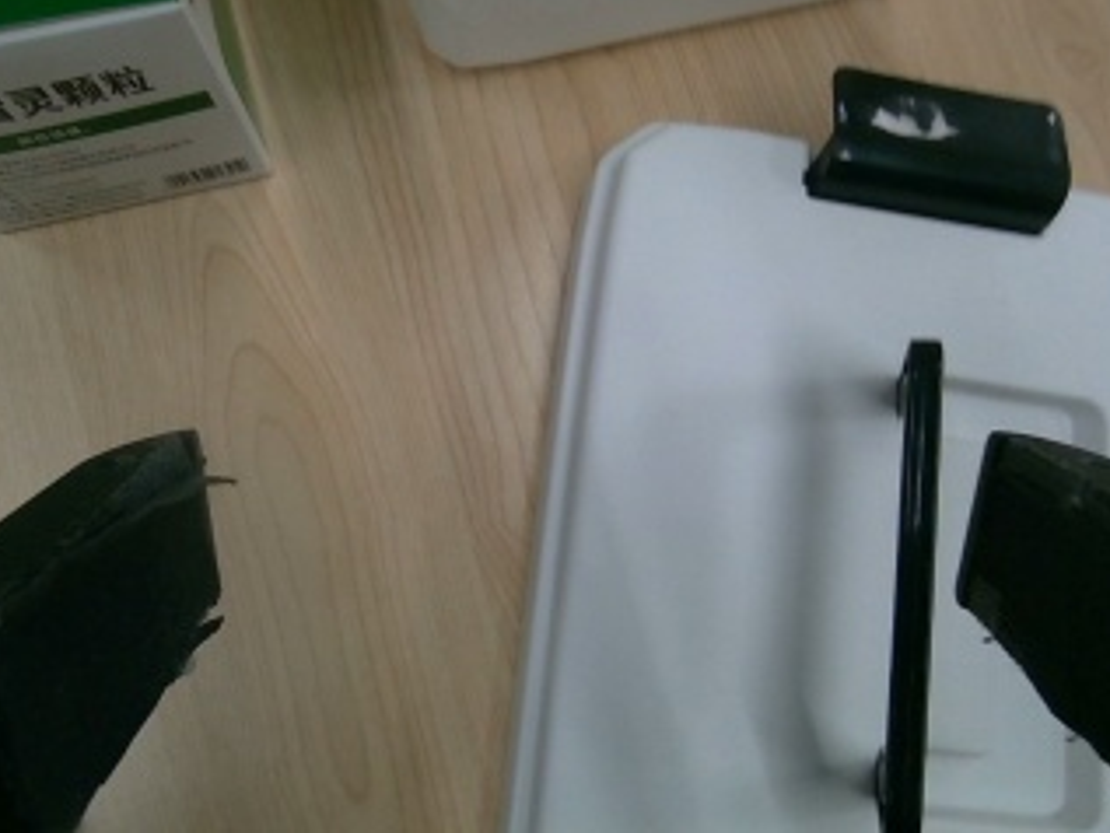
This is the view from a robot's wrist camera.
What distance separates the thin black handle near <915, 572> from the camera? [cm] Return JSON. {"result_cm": 15.3}
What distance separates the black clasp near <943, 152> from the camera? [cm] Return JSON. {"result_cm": 19.8}
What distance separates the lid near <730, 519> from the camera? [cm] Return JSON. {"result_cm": 18.9}
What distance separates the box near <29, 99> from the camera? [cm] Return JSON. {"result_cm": 15.7}
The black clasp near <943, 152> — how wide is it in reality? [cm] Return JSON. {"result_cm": 3.4}
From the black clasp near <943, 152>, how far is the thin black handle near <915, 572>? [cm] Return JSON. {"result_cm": 11.4}
